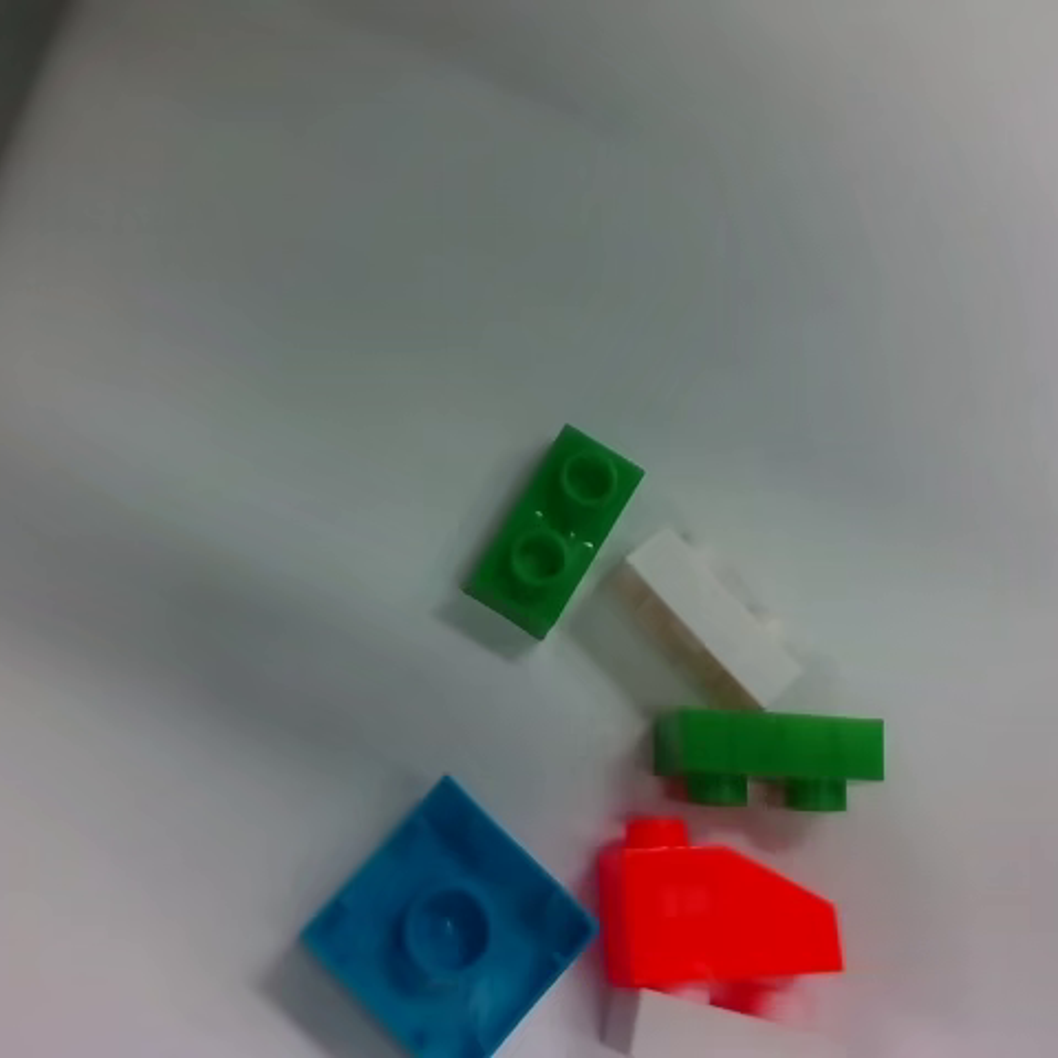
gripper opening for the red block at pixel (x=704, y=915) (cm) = 1.9
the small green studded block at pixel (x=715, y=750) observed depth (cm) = 20.2
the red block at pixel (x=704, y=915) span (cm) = 3.0
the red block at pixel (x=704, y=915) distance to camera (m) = 0.196
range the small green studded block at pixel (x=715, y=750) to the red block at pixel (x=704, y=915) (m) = 0.024
